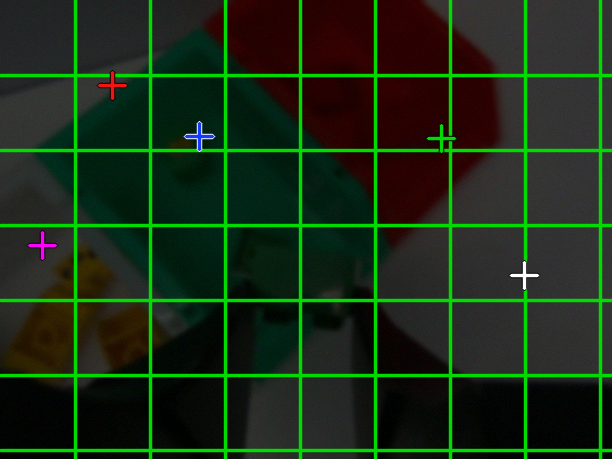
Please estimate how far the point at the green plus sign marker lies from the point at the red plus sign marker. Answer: 0.245 m
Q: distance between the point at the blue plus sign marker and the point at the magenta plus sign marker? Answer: 0.129 m
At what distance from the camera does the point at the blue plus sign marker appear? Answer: 0.334 m
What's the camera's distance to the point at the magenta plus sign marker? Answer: 0.312 m
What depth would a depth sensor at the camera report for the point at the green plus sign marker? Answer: 0.314 m
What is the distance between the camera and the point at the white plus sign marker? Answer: 0.335 m
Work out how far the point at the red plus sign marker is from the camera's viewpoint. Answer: 0.348 m
